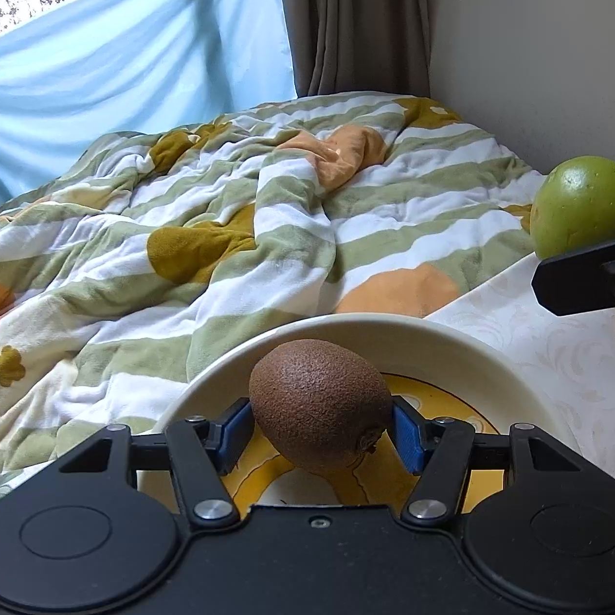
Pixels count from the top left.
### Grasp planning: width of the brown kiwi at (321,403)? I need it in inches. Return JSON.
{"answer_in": 1.8}

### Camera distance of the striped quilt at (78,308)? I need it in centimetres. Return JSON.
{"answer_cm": 45.5}

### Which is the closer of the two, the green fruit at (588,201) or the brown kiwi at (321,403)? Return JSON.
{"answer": "green fruit"}

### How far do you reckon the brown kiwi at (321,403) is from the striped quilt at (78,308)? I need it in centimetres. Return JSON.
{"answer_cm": 49.8}

